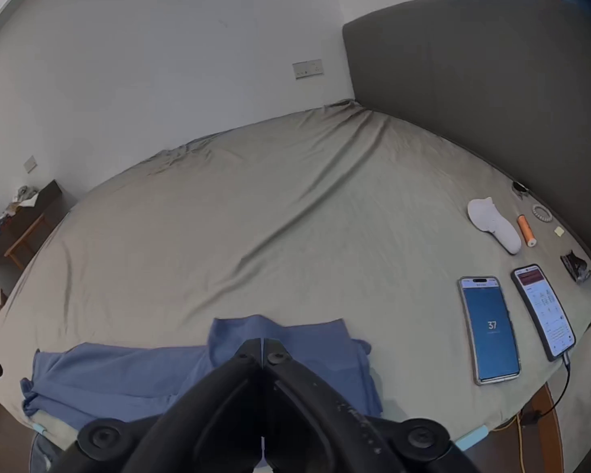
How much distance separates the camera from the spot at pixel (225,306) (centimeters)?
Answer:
Maybe 32.4 cm.
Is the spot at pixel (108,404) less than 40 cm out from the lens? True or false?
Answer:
True
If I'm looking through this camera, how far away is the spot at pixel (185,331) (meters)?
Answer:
Around 0.296 m.
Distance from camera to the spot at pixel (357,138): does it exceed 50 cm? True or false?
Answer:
True
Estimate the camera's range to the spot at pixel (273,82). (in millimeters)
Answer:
Close to 1144 mm.
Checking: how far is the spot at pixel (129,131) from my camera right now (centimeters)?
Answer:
It's roughly 110.0 cm from the lens.
